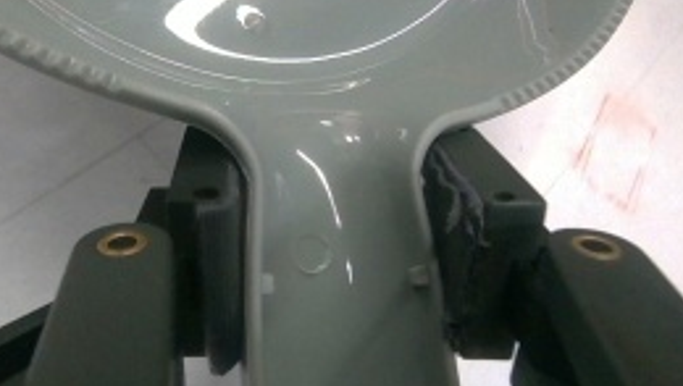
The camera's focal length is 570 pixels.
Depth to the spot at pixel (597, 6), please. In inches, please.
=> 4.7 inches
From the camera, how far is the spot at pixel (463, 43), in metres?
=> 0.122 metres
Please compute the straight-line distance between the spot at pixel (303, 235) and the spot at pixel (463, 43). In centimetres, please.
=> 5.8 centimetres
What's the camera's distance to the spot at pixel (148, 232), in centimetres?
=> 7.8 centimetres
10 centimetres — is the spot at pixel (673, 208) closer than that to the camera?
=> No
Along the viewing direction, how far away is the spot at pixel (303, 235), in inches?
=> 3.6 inches
